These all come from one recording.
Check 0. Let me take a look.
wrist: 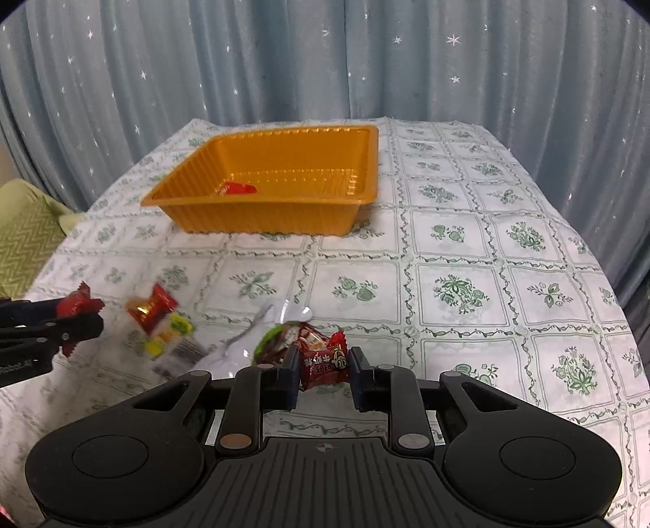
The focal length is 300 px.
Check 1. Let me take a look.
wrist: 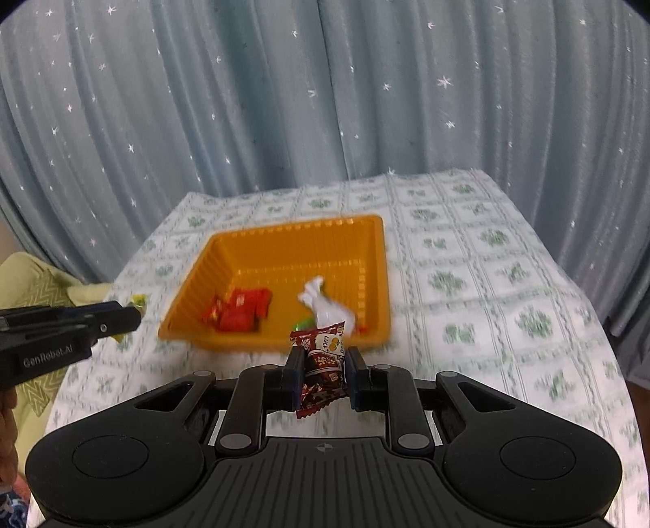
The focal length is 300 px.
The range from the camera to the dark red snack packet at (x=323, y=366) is 135 mm.
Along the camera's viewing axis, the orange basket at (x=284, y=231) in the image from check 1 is 447 mm out.
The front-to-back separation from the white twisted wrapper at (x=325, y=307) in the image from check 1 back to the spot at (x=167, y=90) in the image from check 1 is 204 mm.
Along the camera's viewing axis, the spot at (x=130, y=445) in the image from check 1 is 48 mm out.
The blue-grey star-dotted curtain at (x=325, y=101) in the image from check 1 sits 577 mm from the camera.
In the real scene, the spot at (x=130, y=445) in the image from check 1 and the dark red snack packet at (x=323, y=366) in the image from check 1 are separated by 96 mm, point to point.
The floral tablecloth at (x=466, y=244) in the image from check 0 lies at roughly 306 mm from the camera.
